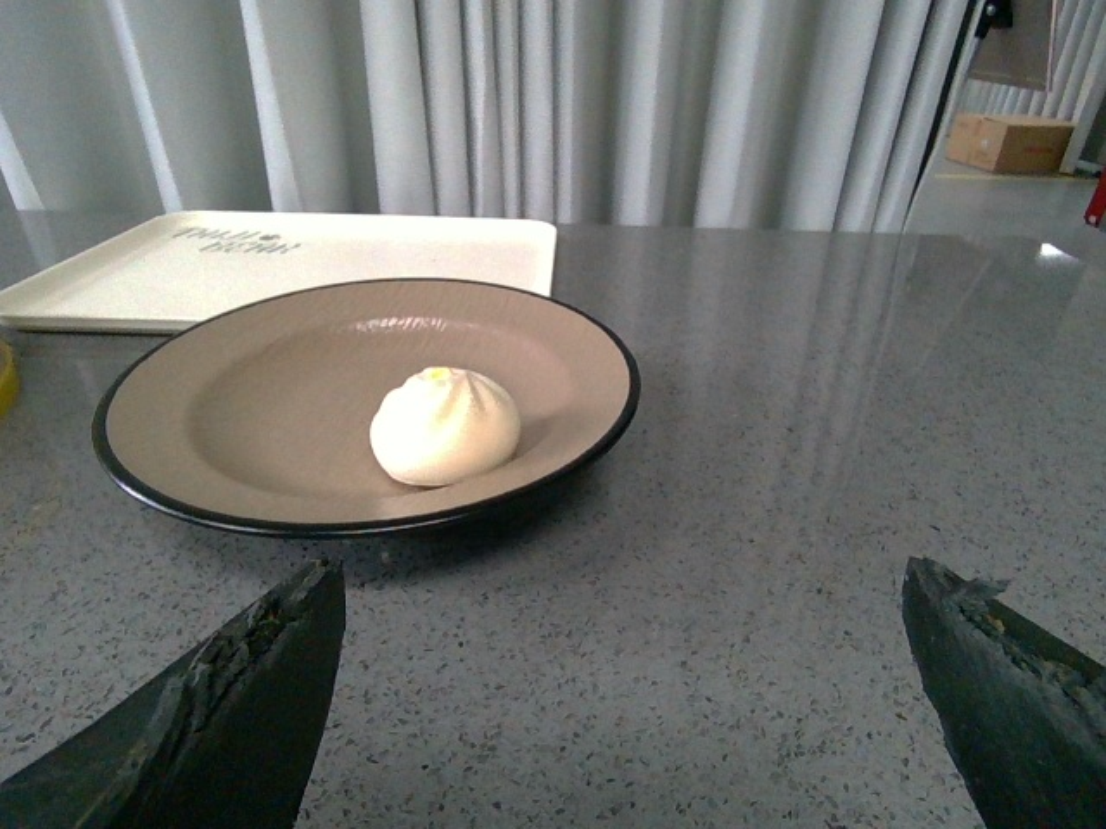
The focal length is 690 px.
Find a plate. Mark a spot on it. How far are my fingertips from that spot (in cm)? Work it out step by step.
Where the fingertips would meet: pixel (607, 577), depth ≈ 10.0 cm
Plate: pixel (235, 427), depth ≈ 30.1 cm
Forward = object depth - fingertip depth = 30.1 - 10.0 = 20.1 cm
Right of the fingertips ≈ -14.7 cm
Down from the fingertips ≈ -2.0 cm
Distance = √(forward² + right² + down²) = √(20.1² + (-14.7)² + (-2.0)²) = 25.0 cm
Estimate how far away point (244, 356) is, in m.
0.334
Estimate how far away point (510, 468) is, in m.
0.251
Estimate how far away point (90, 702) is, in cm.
21.0
